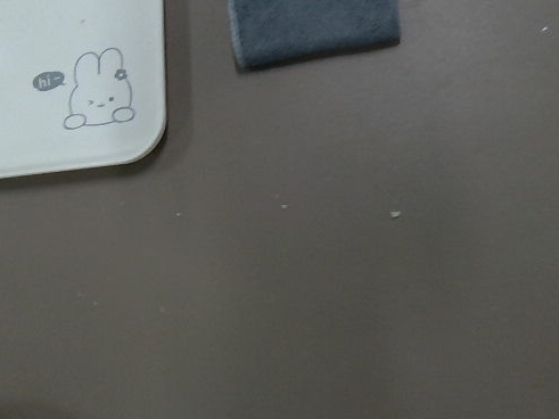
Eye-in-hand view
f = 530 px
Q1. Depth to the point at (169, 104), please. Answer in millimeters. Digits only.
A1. 402

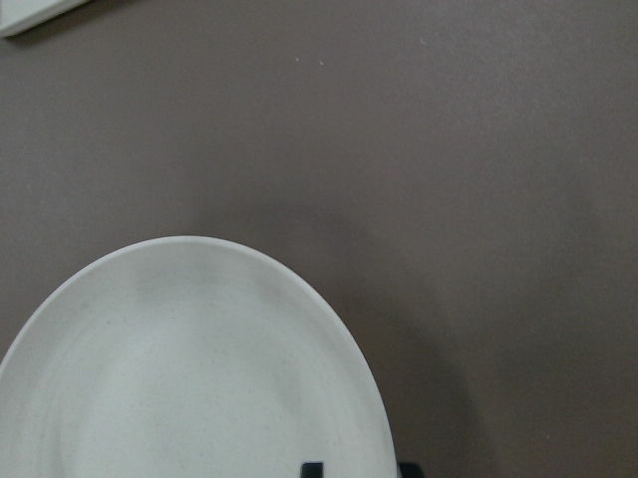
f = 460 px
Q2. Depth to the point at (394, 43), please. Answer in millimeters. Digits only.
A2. 233

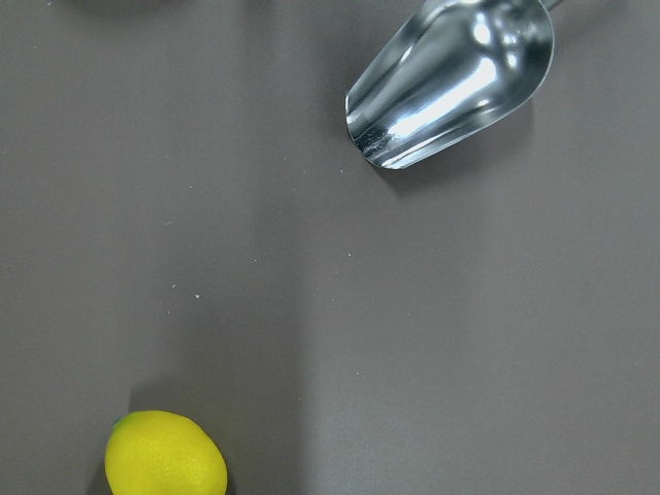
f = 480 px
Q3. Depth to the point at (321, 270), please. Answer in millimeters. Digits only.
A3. 357

